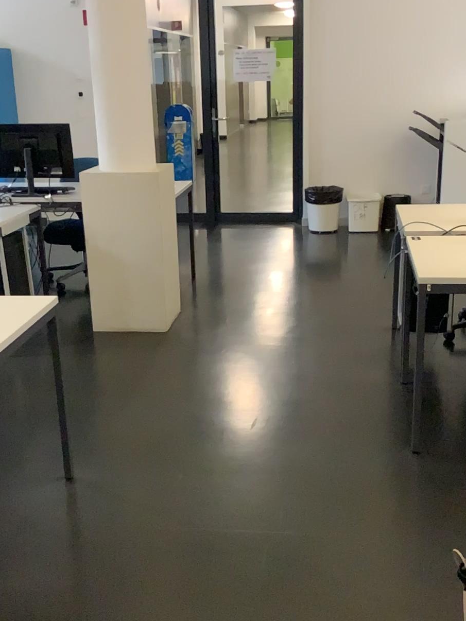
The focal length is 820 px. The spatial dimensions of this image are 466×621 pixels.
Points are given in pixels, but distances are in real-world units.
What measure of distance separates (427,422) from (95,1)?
2935mm

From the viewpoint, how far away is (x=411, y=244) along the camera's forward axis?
11.9ft

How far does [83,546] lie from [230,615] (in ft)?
2.00

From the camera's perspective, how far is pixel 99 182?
4824 millimetres

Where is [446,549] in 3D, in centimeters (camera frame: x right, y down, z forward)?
(69, 78, 266)

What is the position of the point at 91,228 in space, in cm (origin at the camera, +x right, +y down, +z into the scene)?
(-84, -48, 490)

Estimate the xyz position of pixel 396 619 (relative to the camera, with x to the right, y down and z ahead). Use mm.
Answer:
(460, 868, 2294)

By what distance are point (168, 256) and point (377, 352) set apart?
4.50 ft

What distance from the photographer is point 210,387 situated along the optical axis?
404cm

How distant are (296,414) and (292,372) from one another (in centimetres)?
52

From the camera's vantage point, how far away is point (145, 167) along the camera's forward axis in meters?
4.80

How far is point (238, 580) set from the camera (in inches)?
97.9

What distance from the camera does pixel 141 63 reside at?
15.4 feet

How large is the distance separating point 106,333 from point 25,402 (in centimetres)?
106

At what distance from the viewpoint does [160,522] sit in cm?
283

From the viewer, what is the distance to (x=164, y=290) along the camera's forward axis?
16.3 ft

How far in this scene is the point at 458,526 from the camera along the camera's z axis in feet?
9.15
